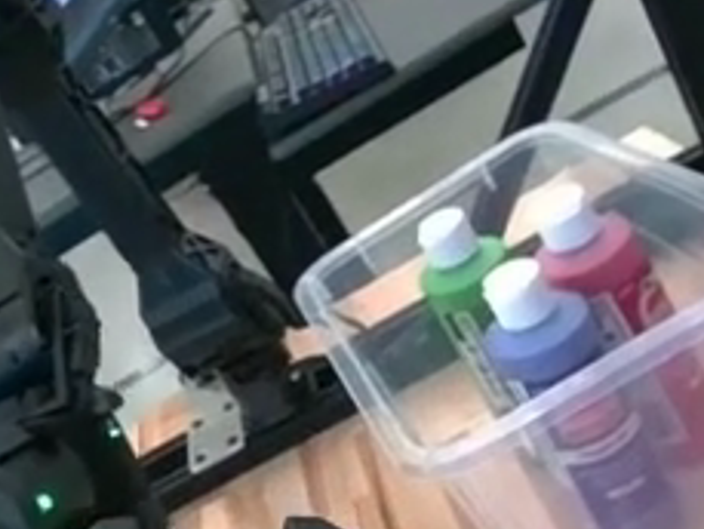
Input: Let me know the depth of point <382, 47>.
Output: It's about 47.4 inches away.
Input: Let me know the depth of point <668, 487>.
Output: It's about 18.8 inches away.
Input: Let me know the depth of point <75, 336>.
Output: It's about 18.4 inches away.
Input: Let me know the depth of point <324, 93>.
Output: It's about 45.5 inches away.
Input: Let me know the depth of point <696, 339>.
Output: It's about 16.8 inches away.
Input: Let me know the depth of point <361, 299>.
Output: It's about 25.0 inches away.
